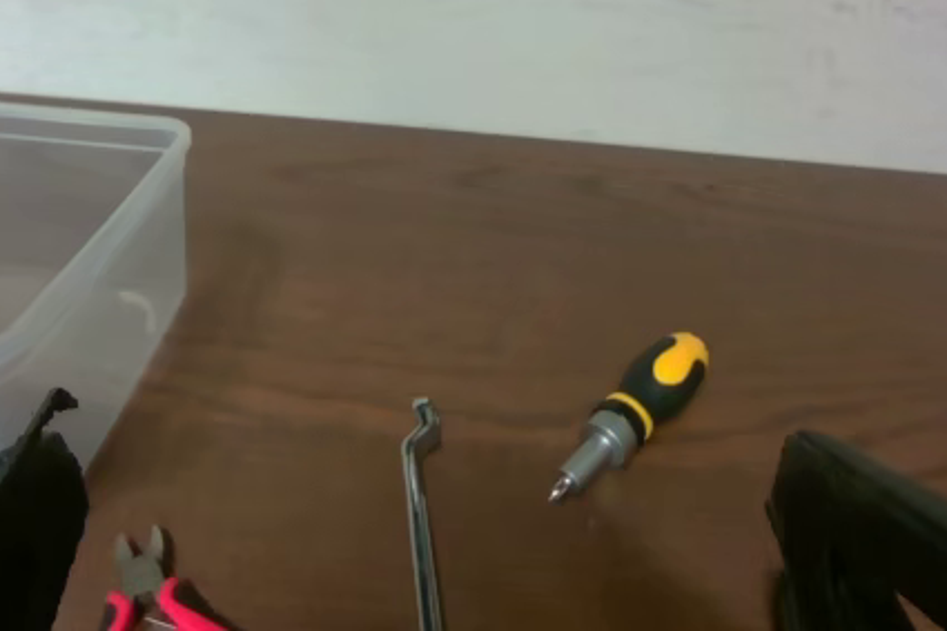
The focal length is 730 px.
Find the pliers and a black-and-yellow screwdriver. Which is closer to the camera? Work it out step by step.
Pliers: at (152, 598), depth ≈ 24.6 cm
Black-and-yellow screwdriver: at (662, 377), depth ≈ 33.1 cm
Compare the depths: 24.6 < 33.1
Answer: pliers
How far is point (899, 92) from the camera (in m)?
0.554
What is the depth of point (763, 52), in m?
0.543
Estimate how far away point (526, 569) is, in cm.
27.0
